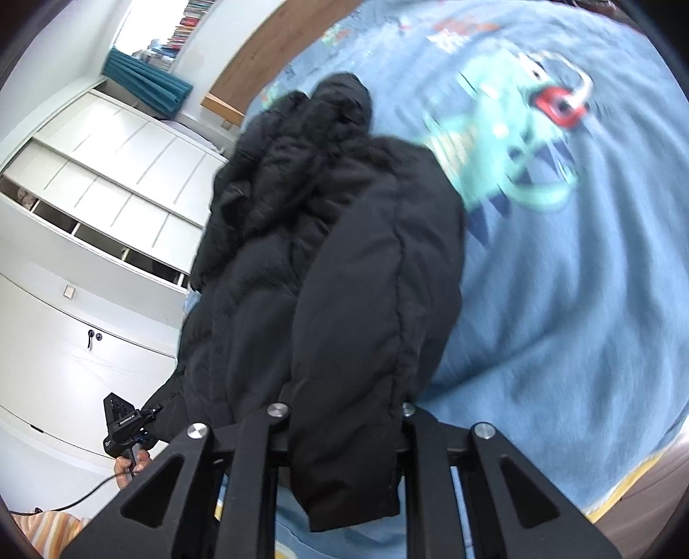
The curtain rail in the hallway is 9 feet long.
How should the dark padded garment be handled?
Grip it gently and smooth it flat
What distance is the bed seen at (560, 323) from the camera at?
Maybe 102 mm.
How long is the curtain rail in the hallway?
The curtain rail in the hallway is 9 feet long.
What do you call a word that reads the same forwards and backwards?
A palindrome
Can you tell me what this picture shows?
A black padded garment lies on a blue cartoon-print bedcover in front of a gripper, with white cabinets and a hand holding a black device in the background.
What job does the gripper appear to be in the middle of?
Probably folding a black padded jacket
